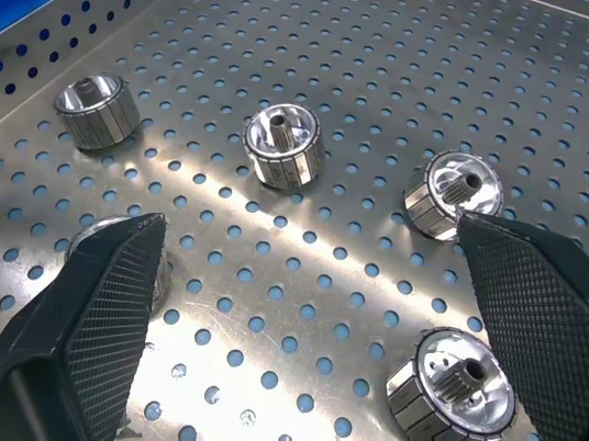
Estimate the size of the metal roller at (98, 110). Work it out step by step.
True size ≈ 3.7 cm
Edge pixels: (82, 79), (115, 144)
Size in the image = √((115 - 82)² + (144 - 79)²) = 73 px
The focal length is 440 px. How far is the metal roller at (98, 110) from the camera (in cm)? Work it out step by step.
Distance = focal length × true size / size in the image = 440 × 3.7 / 73 = 22.3 cm
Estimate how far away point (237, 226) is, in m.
0.22
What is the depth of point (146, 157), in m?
0.24
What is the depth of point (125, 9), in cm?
29.9
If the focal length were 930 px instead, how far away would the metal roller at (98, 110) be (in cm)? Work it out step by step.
Distance = focal length × true size / size in the image = 930 × 3.7 / 73 = 47.1 cm
